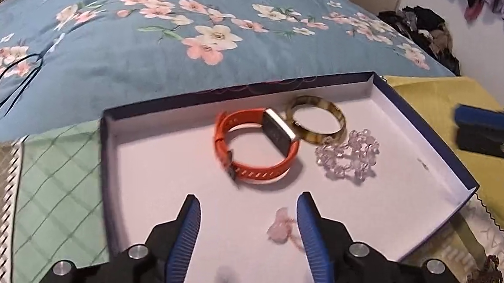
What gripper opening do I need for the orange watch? It measures about 6.4 centimeters.
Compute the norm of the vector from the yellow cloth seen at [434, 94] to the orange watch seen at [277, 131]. Close to 30.2 centimeters.
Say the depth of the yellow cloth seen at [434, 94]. 34.3 centimeters.
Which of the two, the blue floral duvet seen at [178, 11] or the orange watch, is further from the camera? The blue floral duvet lies farther out.
